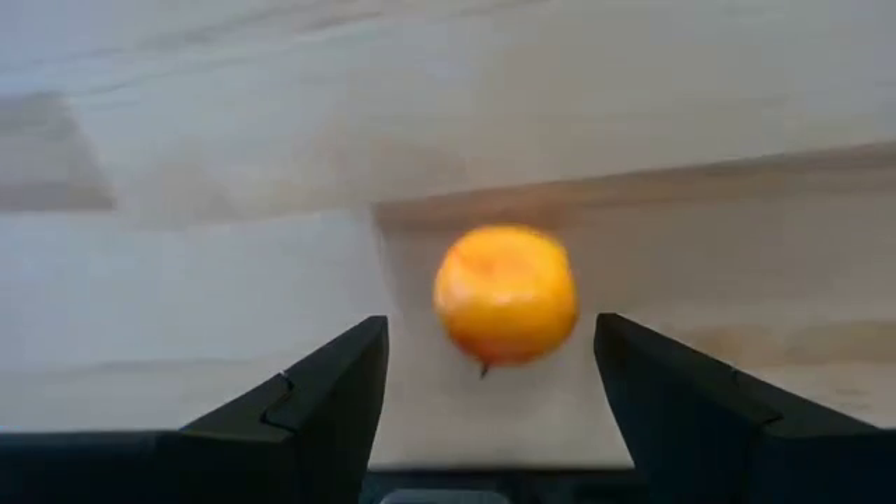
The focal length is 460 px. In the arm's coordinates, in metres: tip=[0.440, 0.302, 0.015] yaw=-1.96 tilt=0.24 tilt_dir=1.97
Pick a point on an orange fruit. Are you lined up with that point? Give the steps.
Orange fruit: pixel (506, 287)
Where the gripper would land: (500, 329)
Gap right in the picture ≈ 0.001 m
Gap up in the picture ≈ 0.018 m
Picture right, in the arm's axes = (cos(yaw), sin(yaw)) = (cos(-1.96), sin(-1.96)) = (-0.379, -0.925)
Picture up, in the arm's axes = (-sin(yaw), cos(yaw)) = (0.925, -0.379)
Move = gap right × picture right + gap up × picture up = 0.001 × (-0.379, -0.925) + 0.018 × (0.925, -0.379) = (0.016, -0.008) m
Target = tip + move = (0.440, 0.302) + (0.016, -0.008) = (0.456, 0.294) m
Distance to move = √(0.016² + (-0.008)²) = 0.018 m
Lined up (within 0.02 m)? 0.018 < 0.02, so yes
